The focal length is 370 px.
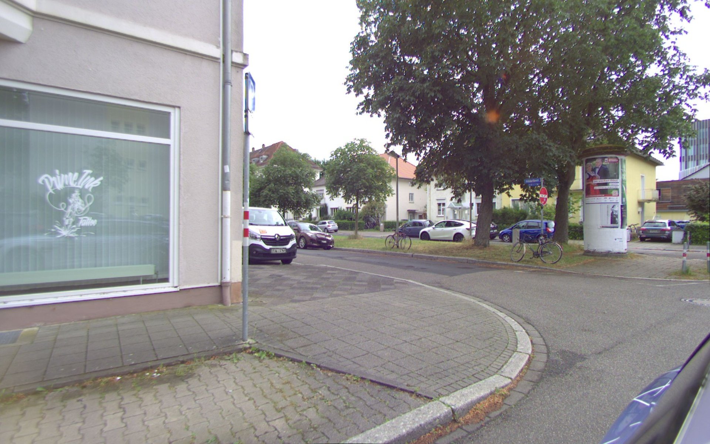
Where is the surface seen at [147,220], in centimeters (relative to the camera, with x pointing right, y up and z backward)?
(-311, -4, -564)

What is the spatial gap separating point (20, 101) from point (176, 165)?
2.00 metres

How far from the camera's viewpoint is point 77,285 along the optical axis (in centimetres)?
523

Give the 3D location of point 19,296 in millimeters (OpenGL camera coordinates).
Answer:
(-4121, -939, -4578)

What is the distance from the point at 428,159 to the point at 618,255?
325 inches

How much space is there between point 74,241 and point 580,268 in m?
12.6

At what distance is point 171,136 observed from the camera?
18.3 ft

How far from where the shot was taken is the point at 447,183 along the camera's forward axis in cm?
1960

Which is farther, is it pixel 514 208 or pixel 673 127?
pixel 514 208

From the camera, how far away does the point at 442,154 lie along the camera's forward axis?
1703cm

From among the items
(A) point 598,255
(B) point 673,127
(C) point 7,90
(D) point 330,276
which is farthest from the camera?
(B) point 673,127

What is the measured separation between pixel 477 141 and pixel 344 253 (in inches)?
336

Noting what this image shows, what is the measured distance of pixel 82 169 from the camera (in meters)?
5.03

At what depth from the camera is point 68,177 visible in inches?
192

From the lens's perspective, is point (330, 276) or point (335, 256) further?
point (335, 256)

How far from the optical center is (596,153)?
548 inches

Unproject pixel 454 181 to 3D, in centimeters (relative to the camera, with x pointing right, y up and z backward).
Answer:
(559, 189, -1963)

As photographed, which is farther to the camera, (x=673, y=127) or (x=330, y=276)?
(x=673, y=127)

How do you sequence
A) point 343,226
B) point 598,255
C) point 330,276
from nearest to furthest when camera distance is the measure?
point 330,276, point 598,255, point 343,226

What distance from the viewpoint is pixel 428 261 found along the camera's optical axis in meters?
12.9

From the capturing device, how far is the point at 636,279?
9.41 m

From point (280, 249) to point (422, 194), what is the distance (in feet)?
144

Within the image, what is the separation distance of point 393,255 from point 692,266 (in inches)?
386
